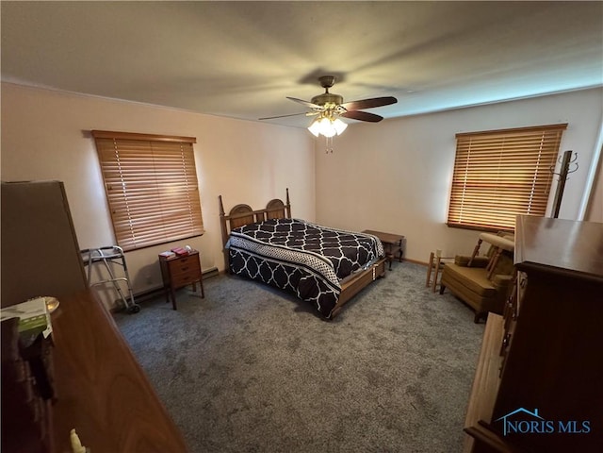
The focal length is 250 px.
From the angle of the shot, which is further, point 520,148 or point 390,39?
point 520,148

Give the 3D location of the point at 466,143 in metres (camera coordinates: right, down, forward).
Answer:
(2.28, -1.14, 3.39)

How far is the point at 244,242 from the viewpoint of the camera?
3.52 metres

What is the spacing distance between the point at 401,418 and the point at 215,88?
3.02 meters

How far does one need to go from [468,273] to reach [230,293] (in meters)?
2.92

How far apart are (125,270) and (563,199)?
5.08m

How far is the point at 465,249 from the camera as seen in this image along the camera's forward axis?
3.63m

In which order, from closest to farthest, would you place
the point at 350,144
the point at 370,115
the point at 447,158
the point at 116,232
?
the point at 370,115, the point at 116,232, the point at 447,158, the point at 350,144

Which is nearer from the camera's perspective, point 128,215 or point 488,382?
point 488,382

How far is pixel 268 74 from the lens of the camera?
6.43ft

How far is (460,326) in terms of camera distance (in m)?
2.52

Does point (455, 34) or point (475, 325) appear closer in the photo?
point (455, 34)

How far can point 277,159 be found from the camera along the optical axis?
174 inches

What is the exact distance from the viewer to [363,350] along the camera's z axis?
2.23 metres

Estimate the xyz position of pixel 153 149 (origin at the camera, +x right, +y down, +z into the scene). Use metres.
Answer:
(-1.79, -0.93, 2.96)

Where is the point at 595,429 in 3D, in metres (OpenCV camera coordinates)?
(0.83, 0.57, 0.69)

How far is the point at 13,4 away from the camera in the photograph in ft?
3.57

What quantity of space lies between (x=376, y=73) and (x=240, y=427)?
9.09ft

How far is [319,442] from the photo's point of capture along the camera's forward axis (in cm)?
150

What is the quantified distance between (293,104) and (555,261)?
2.82 metres

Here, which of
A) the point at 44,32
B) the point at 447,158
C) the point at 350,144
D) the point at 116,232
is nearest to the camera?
the point at 44,32

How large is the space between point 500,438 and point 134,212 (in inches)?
138

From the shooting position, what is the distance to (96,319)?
3.73 ft
